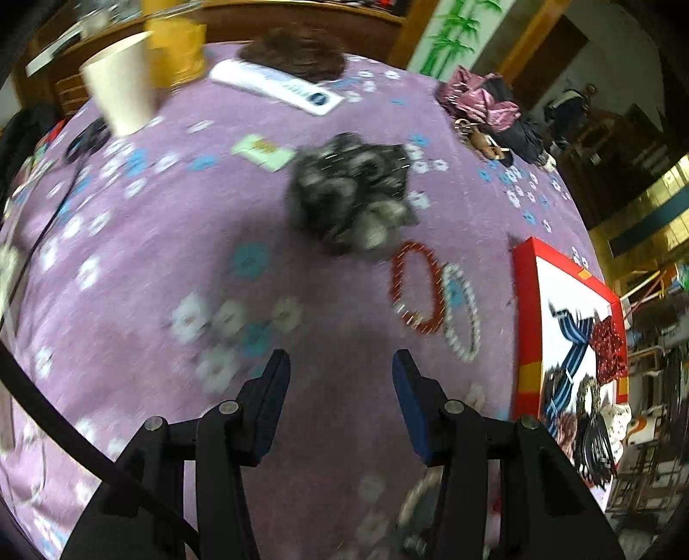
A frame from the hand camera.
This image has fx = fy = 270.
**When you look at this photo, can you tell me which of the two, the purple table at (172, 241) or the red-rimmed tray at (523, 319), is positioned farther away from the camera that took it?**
I'd go with the red-rimmed tray.

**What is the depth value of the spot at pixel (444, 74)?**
About 53.6 centimetres from the camera.

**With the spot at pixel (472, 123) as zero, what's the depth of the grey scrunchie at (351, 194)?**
Something like -13.6 centimetres.

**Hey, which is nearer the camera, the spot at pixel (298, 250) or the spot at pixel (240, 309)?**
The spot at pixel (240, 309) sits closer.

